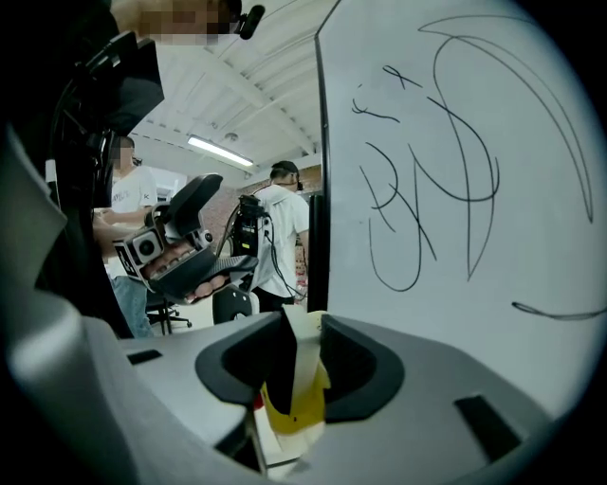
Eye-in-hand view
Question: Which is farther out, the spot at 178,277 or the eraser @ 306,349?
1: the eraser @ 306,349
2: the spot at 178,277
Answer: 2

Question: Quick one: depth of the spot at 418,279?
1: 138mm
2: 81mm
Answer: 2

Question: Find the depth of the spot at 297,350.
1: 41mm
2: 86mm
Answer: 2

